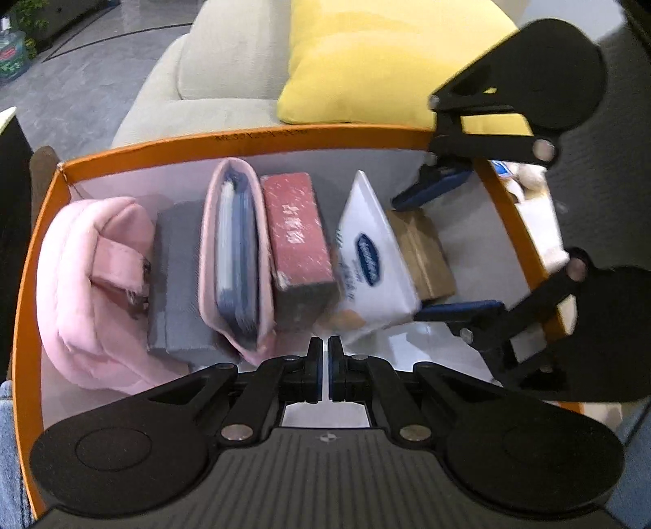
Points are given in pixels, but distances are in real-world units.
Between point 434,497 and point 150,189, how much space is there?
0.505 feet

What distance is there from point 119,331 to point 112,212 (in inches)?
1.75

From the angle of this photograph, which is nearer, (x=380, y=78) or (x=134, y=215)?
(x=134, y=215)

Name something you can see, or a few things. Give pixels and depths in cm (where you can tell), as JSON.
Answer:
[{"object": "brown box", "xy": [427, 252]}, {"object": "yellow cushion", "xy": [366, 61], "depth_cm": 27.6}, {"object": "white packet", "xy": [374, 261]}, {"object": "red box", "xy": [301, 240], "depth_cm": 12.2}, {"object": "grey block", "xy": [175, 281], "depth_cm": 11.9}, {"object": "beige sofa", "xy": [228, 73], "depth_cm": 34.2}]

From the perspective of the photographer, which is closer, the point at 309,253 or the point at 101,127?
the point at 309,253

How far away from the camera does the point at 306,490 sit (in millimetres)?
45

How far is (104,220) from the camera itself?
0.295 feet

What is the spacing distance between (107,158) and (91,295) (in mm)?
70

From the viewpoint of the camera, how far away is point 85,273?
0.253 ft

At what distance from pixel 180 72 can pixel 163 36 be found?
1.732 metres

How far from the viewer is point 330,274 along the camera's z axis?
120 millimetres

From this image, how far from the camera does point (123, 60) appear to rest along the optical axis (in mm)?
1113

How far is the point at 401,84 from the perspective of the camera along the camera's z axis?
29.1 cm

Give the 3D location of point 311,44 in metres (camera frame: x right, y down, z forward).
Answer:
(-0.018, -0.247, 0.263)

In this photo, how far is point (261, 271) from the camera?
0.362 ft

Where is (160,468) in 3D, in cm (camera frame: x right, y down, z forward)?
(-3.2, 3.7, 4.4)

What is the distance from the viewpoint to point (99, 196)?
0.118 m

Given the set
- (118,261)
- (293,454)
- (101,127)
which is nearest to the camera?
(293,454)
